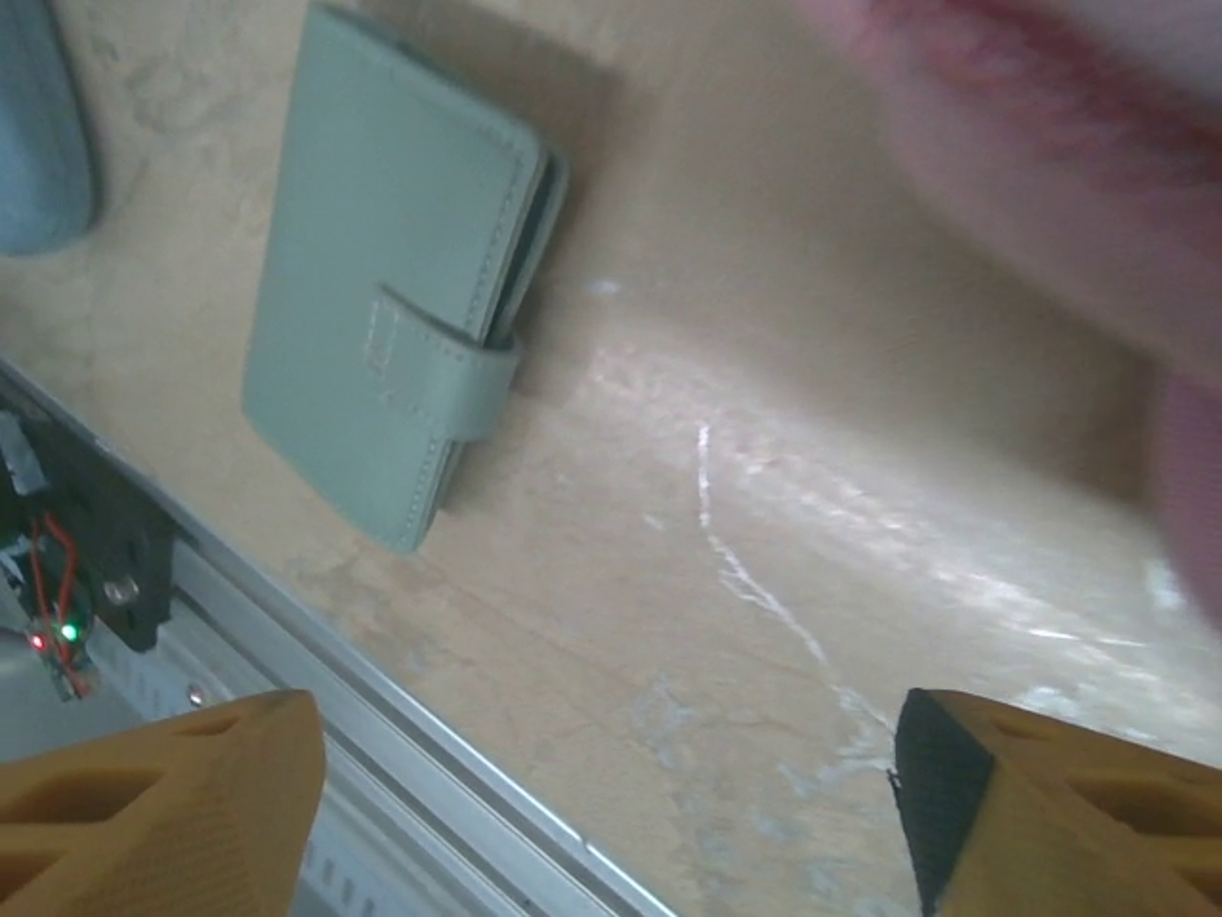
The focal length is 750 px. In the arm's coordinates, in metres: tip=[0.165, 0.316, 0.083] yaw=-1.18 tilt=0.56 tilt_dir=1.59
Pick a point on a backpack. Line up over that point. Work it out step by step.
Backpack: pixel (1032, 134)
Going straight down, the gripper lands at: (787, 541)
Error right in the picture: about 0.035 m
Error up in the picture: about 0.073 m
Picture right, in the arm's axes = (cos(yaw), sin(yaw)) = (cos(-1.18), sin(-1.18)) = (0.381, -0.925)
Picture up, in the arm's axes = (-sin(yaw), cos(yaw)) = (0.925, 0.381)
Move = error right * picture right + error up * picture up = 0.035 * (0.381, -0.925) + 0.073 * (0.925, 0.381) = (0.081, -0.005) m
Goal = tip + move = (0.165, 0.316) + (0.081, -0.005) = (0.246, 0.311) m
Distance to move = sqrt(0.081^2 + (-0.005)^2) = 0.081 m
Lined up to begin with (within 0.02 m)? 0.081 >= 0.02, so no
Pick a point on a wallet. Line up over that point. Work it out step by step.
Wallet: pixel (392, 373)
Going straight down, the gripper lands at: (787, 541)
Error right in the picture: about -0.084 m
Error up in the picture: about 0.030 m
Picture right, in the arm's axes = (cos(yaw), sin(yaw)) = (cos(-1.18), sin(-1.18)) = (0.381, -0.925)
Picture up, in the arm's axes = (-sin(yaw), cos(yaw)) = (0.925, 0.381)
Move = error right * picture right + error up * picture up = -0.084 * (0.381, -0.925) + 0.030 * (0.925, 0.381) = (-0.004, 0.089) m
Goal = tip + move = (0.165, 0.316) + (-0.004, 0.089) = (0.161, 0.405) m
Distance to move = sqrt((-0.004)^2 + 0.089^2) = 0.089 m
Lined up to begin with (within 0.02 m)? 0.089 >= 0.02, so no
